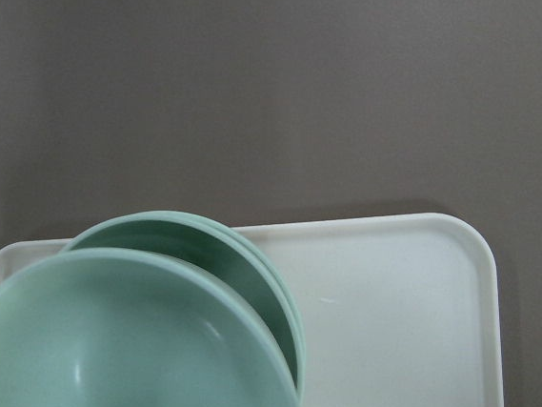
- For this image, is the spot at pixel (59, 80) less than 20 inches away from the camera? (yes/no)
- Yes.
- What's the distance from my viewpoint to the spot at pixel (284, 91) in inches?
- 10.2 inches.
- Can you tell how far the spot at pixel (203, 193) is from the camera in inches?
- 10.5 inches.
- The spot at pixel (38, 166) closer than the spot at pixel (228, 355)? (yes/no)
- No.
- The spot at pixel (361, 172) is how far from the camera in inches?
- 10.1 inches.
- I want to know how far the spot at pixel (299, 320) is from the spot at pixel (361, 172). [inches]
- 3.7 inches.
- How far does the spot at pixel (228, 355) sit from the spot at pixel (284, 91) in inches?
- 5.9 inches.
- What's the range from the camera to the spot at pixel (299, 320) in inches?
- 10.2 inches.
